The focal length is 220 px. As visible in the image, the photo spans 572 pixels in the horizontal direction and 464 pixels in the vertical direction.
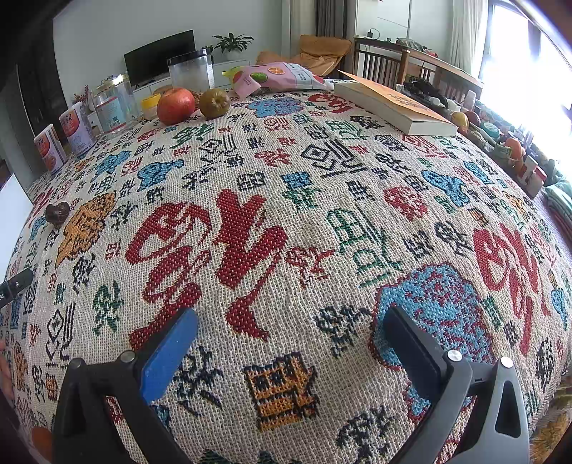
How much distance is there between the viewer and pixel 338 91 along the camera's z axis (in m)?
0.343

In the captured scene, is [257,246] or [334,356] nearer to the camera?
[334,356]

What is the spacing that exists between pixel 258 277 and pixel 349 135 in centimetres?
20.5

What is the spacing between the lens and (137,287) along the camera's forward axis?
0.392 ft

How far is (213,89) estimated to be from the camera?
25.3 cm

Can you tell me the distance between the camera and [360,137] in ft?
0.763

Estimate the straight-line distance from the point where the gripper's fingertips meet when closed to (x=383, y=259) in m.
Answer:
0.065

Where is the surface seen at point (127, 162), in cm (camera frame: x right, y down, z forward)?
(-21.7, -11.1, 22.0)

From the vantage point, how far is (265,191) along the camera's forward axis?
0.171 metres

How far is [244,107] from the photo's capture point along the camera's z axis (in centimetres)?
30.2

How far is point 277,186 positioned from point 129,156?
243 millimetres

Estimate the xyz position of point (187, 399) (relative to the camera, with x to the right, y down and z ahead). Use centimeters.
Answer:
(-5.2, 7.9, 8.3)

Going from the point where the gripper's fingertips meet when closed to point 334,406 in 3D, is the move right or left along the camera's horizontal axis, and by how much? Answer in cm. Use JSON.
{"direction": "right", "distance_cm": 2.0}

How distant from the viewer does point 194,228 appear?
0.489ft

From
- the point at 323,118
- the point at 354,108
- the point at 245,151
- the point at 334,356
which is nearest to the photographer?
the point at 334,356

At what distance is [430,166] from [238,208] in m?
0.215

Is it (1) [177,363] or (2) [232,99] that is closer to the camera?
(1) [177,363]

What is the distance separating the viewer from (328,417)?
0.080 meters

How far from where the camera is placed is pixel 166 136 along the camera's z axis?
0.260m

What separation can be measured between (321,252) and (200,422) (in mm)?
121

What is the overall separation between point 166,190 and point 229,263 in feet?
0.336

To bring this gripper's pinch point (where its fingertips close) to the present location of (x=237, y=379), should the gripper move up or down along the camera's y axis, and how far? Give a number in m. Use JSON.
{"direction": "down", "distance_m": 0.029}

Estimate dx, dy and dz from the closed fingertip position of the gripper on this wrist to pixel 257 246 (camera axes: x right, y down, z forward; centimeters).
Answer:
(-2.2, -3.6, 1.0)

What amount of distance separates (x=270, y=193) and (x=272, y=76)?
30.5cm

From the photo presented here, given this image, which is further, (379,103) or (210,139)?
(379,103)

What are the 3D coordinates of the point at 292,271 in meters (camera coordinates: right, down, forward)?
(0.002, 0.015, 0.127)

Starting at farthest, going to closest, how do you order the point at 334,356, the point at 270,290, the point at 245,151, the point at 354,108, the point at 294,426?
1. the point at 354,108
2. the point at 245,151
3. the point at 270,290
4. the point at 334,356
5. the point at 294,426
